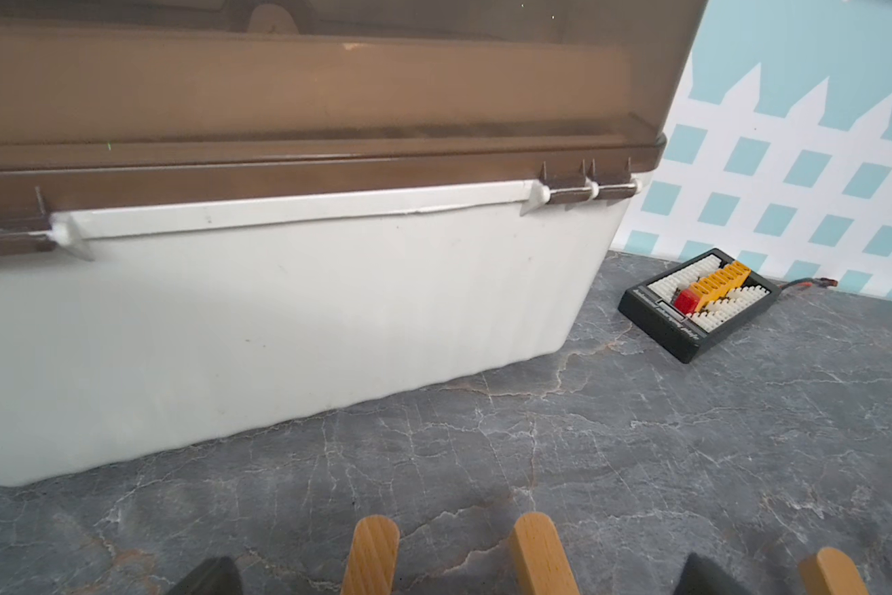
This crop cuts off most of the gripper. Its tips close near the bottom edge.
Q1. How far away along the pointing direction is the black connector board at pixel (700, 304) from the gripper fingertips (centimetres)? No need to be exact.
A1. 26

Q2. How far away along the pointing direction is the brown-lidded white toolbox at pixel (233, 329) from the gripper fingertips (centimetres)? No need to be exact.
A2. 10

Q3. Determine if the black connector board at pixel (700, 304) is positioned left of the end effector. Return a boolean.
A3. False

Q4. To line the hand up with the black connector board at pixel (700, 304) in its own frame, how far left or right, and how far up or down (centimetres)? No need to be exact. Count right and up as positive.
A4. 19, -5

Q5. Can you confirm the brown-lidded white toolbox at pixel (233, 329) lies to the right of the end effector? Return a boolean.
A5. False

